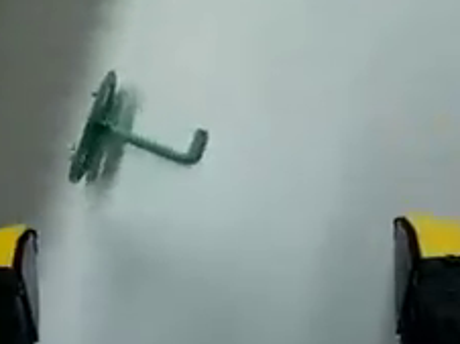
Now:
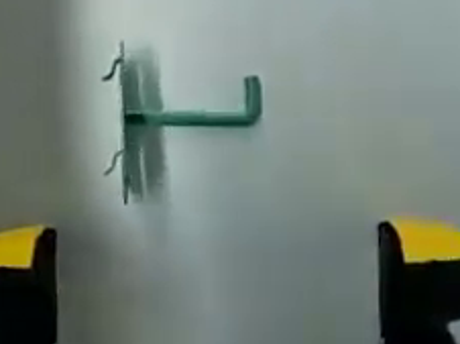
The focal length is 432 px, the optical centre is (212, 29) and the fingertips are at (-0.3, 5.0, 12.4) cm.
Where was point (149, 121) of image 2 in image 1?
[116, 136]
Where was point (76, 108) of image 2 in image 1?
[71, 111]
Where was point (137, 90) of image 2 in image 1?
[119, 112]
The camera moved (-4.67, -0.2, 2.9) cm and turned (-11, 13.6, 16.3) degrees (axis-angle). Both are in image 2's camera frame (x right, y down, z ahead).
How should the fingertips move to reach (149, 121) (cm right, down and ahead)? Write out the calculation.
Match in image 1: (116, 136)
Lens distortion: small
With the camera's turn undone = (116, 136) rotated by (11, -13.6, -16.3) degrees = (32, 95)
Disparity in x = 32 - 149 = -117 px
Pixels from centre = 32 - 212 = -180 px
Depth = (focal length × move right - pixels from centre × move ahead) / disparity = (432 × (-4.67) - (-180) × 2.9) / (-117) = (-2017.44 - (-522)) / (-117) = -1495.44 / (-117) = 12.8 cm
Right of the camera = (x - centre x) × depth / focal length = (149 - 212) × 12.8 / 432 = -1.9 cm
Down from the camera = (y - centre y) × depth / focal length = (121 - 29) × 12.8 / 432 = 2.7 cm
Offset = (right, down, depth) - fingertips = (-1.9, 2.7, 12.8) - (-0.3, 5.0, 12.4) = (-1.6, -2.3, 0.4) cm
Between the fingers? no
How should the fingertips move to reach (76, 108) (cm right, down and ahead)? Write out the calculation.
Match in image 1: (71, 111)
Lens distortion: small
With the camera's turn undone = (71, 111) rotated by (11, -13.6, -16.3) degrees = (-27, 86)
Disparity in x = -27 - 76 = -103 px
Pixels from centre = -27 - 212 = -239 px
Depth = (focal length × move right - pixels from centre × move ahead) / disparity = (432 × (-4.67) - (-239) × 2.9) / (-103) = (-2017.44 - (-693.1)) / (-103) = -1324.34 / (-103) = 12.9 cm
Right of the camera ≈ -4.3 cm
Down from the camera ≈ 2.5 cm
Offset = (right, down, depth) - fingertips = (-4.3, 2.5, 12.9) - (-0.3, 5.0, 12.4) = (-4.0, -2.5, 0.5) cm
Between the fingers? no
